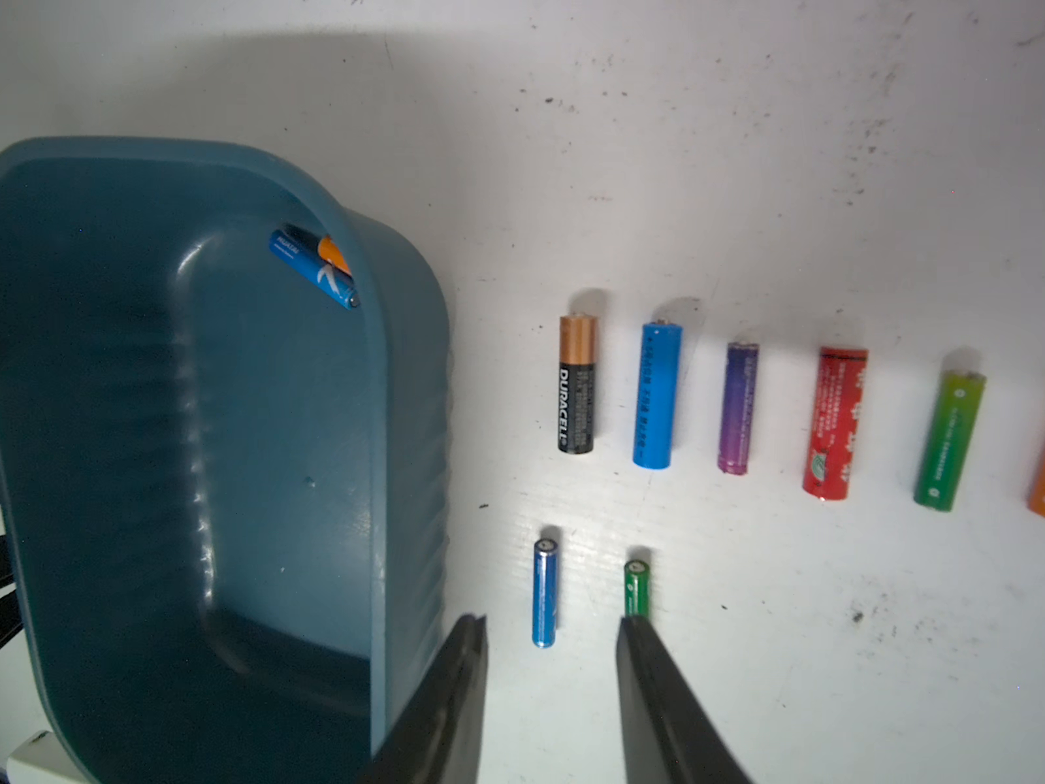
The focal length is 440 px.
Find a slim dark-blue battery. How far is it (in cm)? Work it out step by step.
Position in the image: (543, 592)
Opposite edges: (544, 647), (546, 538)
Size in pixels = √((546 - 544)² + (647 - 538)²) = 109 px
True size ≈ 4.5 cm
Depth = focal length × true size / size in pixels = 440 × 4.5 / 109 = 18.2 cm
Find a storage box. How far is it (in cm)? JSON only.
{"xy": [117, 441], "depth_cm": 19.6}
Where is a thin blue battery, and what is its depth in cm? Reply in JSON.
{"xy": [313, 268], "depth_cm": 17.6}
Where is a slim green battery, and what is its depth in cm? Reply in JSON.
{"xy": [636, 587], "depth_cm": 17.4}
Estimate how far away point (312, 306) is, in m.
0.189
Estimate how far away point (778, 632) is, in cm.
17.2
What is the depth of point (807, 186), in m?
0.143
